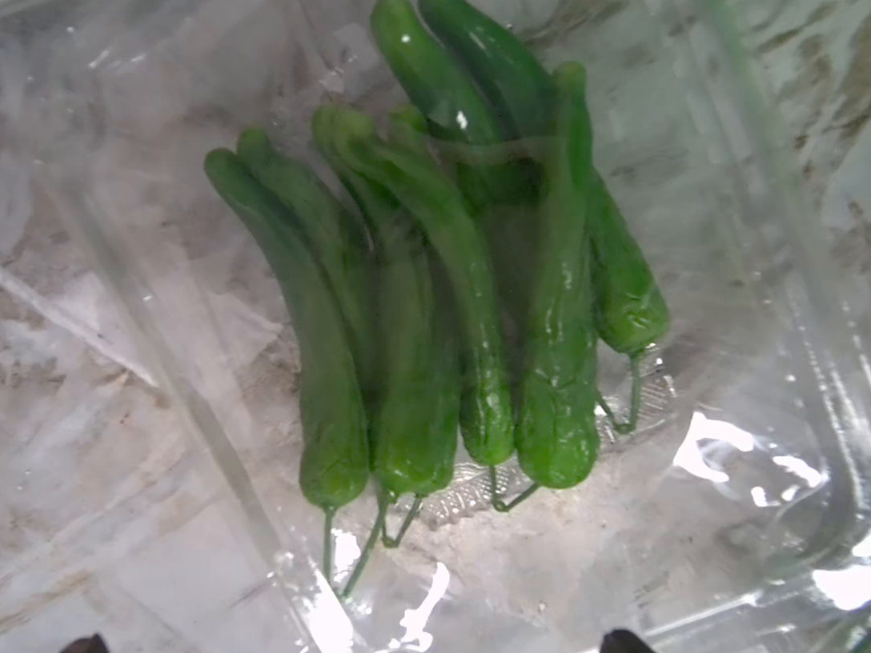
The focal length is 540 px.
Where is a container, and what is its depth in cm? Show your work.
Location: (736, 519)
Edges: (162, 386), (780, 156)
Apparent size = √((780 - 162)² + (386 - 156)²) = 659 px
Real size ≈ 20.0 cm
Depth = focal length · real size / apparent size = 540 · 20.0 / 659 = 16.4 cm
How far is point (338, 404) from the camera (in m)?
0.142
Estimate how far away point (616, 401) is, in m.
0.169
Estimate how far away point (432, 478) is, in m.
0.141
